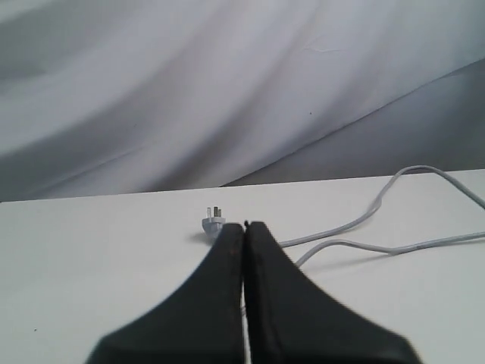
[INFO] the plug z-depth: 53.2 cm
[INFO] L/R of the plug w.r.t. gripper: left
